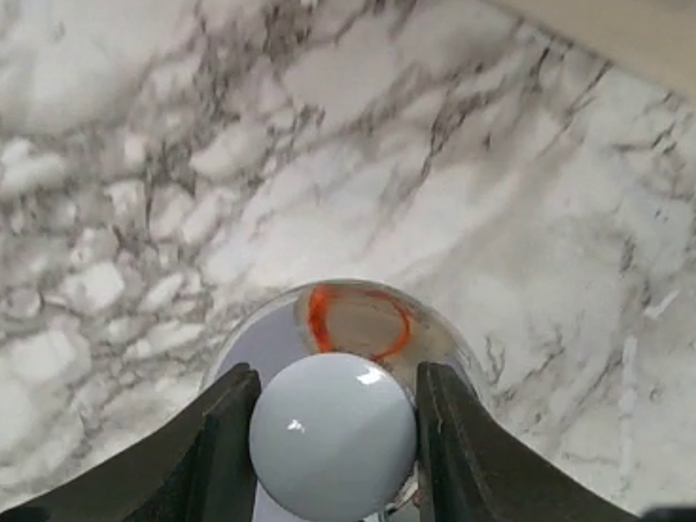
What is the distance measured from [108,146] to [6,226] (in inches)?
2.55

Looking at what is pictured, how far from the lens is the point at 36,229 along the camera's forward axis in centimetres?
37.2

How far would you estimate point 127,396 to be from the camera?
0.359 metres

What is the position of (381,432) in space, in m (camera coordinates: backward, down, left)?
(-0.124, 0.029, -0.006)

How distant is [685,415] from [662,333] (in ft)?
0.126

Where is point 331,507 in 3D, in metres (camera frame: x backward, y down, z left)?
(-0.125, 0.042, 0.003)

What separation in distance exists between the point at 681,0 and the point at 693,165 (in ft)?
0.241

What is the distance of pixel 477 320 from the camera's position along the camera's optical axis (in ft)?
1.131

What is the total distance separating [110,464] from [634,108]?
1.043ft

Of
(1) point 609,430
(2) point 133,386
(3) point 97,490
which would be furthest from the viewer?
(2) point 133,386

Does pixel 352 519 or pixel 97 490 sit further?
pixel 352 519

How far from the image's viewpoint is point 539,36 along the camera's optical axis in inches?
14.00

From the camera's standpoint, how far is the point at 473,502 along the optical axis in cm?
7.9

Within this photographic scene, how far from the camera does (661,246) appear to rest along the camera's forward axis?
1.113 feet

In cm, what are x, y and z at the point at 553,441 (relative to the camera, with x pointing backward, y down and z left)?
(-33.5, 8.3, -9.5)

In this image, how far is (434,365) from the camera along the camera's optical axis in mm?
139

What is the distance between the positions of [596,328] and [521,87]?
0.391 ft

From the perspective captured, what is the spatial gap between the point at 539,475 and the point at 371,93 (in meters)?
0.294

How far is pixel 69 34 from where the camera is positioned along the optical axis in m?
0.381

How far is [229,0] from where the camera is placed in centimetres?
37.4

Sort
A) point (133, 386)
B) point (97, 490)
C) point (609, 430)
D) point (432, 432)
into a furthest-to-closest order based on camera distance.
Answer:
point (133, 386) → point (609, 430) → point (432, 432) → point (97, 490)

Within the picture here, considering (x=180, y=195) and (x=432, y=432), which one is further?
(x=180, y=195)
